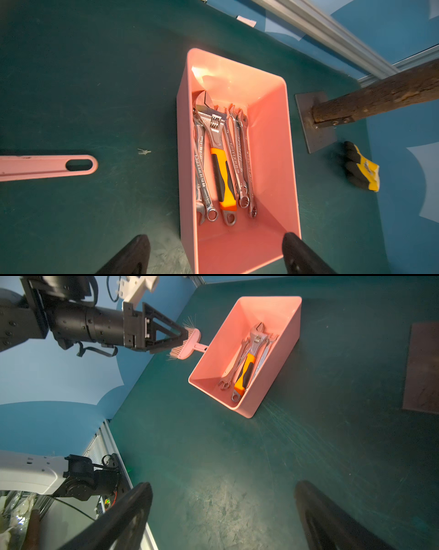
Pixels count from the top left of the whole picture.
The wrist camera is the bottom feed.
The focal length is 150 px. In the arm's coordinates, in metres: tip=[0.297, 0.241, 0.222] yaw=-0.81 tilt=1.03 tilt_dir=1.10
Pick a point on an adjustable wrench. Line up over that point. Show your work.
Adjustable wrench: at (246, 373)
Where the gripper would land: (280, 496)
Error right in the picture ≈ -0.033 m
Error up in the picture ≈ 0.236 m
Picture right, in the arm's axes = (cos(yaw), sin(yaw)) = (cos(-0.81), sin(-0.81)) = (0.689, -0.724)
Picture up, in the arm's axes = (-sin(yaw), cos(yaw)) = (0.724, 0.689)
Move = error right · picture right + error up · picture up = -0.033 · (0.689, -0.724) + 0.236 · (0.724, 0.689) = (0.148, 0.186) m
New position = tip + move = (0.297, 0.241) + (0.148, 0.186) = (0.445, 0.427) m
Distance to move = √(0.148² + 0.186²) = 0.238 m
Lined up already (within 0.02 m)? 0.238 ≥ 0.02, so no
